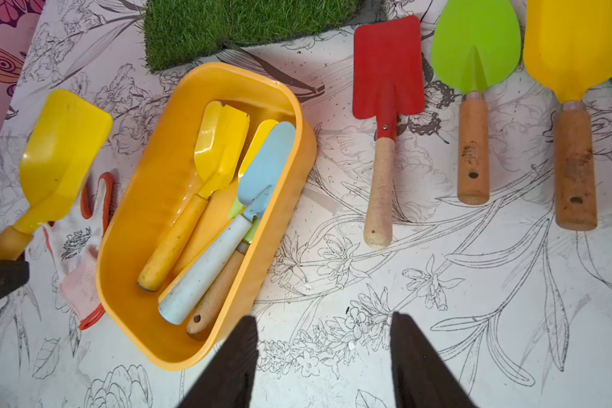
What is the Euclidean distance from the gripper fingertips to the blue shovel near [267, 160]?
Answer: ~216 mm
Looking at this frame, how far are the fingertips from the yellow shovel near [577, 36]?
Answer: ~279 mm
For the next grasp on the red shovel near [386, 68], shift left or shift right?
Answer: Right
is the gripper right of the storage box near [164, 160]
(Y/N)
Answer: Y
left or right to line up w/ the blade near [60, 155]?
Answer: Left
On the wrist camera, does the arm need to shift up or down to be pointed dead at the green shovel near [476, 32]?
Answer: Up
Left or right of the claw is the green shovel near [476, 32]?
Answer: Right
Tell me the distance from the viewpoint to the red shovel near [386, 68].
Answer: ~287 mm
